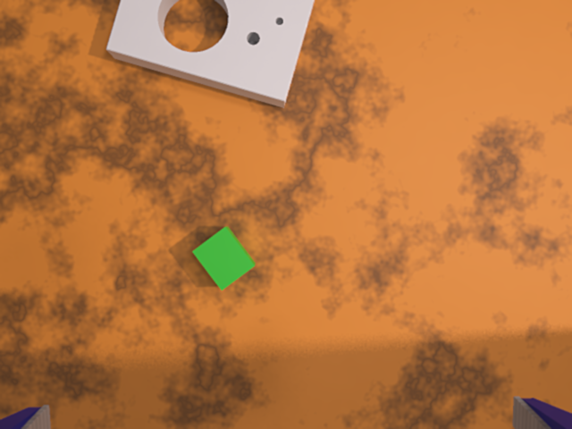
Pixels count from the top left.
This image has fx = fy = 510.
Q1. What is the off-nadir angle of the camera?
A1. 2°

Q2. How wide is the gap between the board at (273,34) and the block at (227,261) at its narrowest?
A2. 78 millimetres

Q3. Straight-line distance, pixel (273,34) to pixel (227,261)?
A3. 131 millimetres

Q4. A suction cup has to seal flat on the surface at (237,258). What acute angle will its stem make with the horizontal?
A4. 90°

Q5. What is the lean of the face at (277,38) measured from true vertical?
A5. 90°

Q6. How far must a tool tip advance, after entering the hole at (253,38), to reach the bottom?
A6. 15 millimetres

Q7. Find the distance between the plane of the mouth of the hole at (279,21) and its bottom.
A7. 7 millimetres

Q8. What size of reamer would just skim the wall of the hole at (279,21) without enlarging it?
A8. 5 millimetres

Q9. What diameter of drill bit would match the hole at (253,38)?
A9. 8 millimetres

